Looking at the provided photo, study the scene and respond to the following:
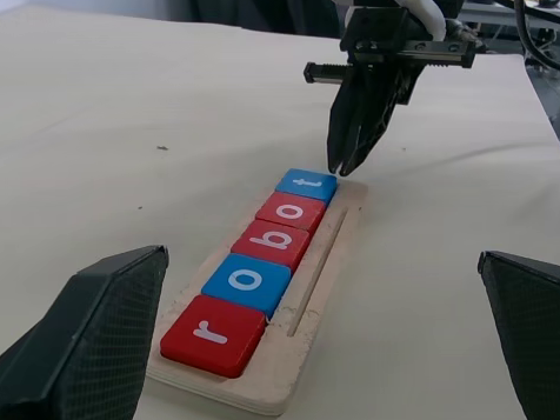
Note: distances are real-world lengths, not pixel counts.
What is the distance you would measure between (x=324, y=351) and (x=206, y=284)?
0.061 meters

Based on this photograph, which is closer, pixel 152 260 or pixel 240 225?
pixel 152 260

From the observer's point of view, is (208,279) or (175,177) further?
(175,177)

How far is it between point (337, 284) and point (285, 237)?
0.119 ft

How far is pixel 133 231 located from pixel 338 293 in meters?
0.122

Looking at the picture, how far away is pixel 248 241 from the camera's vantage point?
0.782 feet

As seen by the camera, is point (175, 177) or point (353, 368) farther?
point (175, 177)

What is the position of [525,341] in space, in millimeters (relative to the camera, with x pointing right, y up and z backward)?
(45, -24, -81)

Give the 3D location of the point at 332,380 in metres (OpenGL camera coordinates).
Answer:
(0.021, -0.068, -0.179)

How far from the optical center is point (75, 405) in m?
0.060

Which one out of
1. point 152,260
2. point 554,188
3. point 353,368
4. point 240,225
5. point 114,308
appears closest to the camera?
point 114,308

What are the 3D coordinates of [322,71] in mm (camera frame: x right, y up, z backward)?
(29, 94, -320)

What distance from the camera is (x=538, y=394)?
0.076 metres

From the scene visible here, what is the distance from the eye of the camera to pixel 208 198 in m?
0.301

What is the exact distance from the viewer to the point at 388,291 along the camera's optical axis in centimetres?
22.7

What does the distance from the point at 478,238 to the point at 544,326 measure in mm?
209

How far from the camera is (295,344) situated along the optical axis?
7.38 inches

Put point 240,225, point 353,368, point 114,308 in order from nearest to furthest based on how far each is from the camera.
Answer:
1. point 114,308
2. point 353,368
3. point 240,225

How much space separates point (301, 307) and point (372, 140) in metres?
0.138

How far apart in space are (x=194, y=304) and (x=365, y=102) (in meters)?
0.166

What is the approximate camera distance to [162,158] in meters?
0.347

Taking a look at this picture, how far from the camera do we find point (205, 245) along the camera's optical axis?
0.255m

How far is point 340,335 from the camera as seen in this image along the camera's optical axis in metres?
0.201
